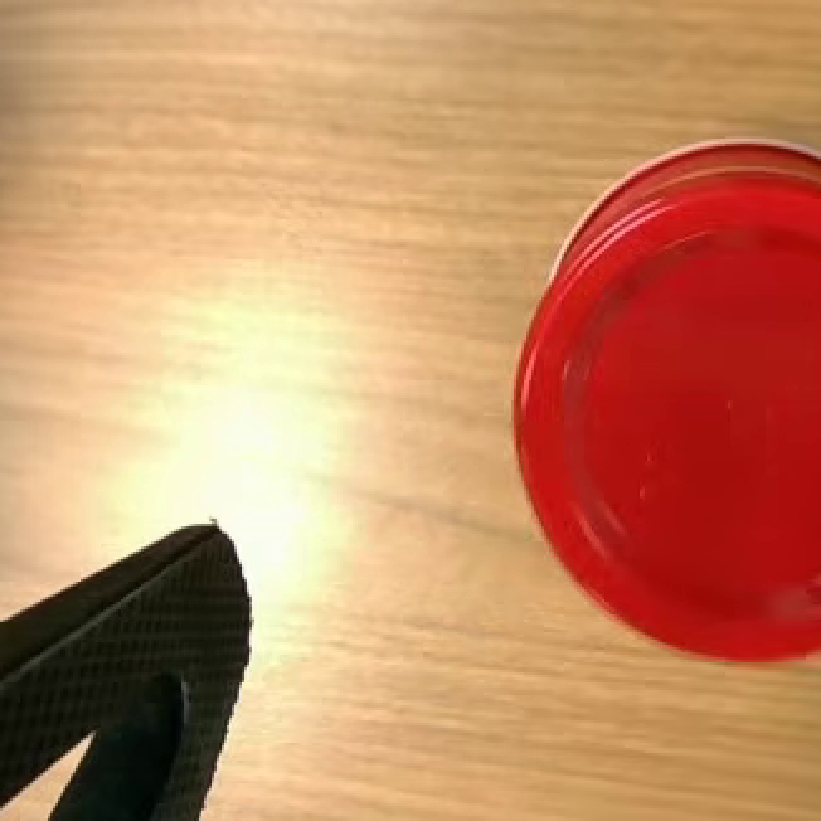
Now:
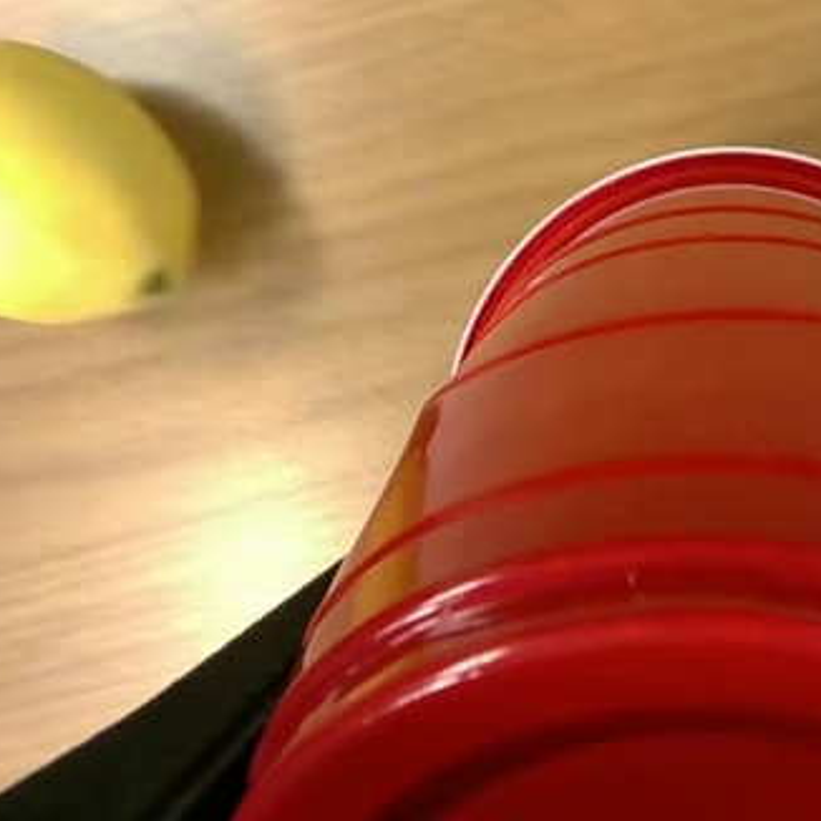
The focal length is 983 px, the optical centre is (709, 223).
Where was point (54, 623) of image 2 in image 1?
[566, 703]
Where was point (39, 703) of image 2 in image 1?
[527, 767]
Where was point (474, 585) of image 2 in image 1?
moved
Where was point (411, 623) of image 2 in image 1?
on the gripper
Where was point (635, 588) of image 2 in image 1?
moved
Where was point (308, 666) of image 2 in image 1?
on the gripper
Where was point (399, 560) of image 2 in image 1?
on the gripper
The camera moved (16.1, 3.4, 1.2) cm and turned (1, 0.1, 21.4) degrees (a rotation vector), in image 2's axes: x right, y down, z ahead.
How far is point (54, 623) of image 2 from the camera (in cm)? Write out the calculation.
Match in image 1: (566, 703)
Lens distortion: too large to triangulate
Depth ≈ 22.2 cm
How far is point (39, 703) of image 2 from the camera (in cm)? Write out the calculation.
Match in image 1: (527, 767)
Lens distortion: too large to triangulate
Depth ≈ 22.1 cm
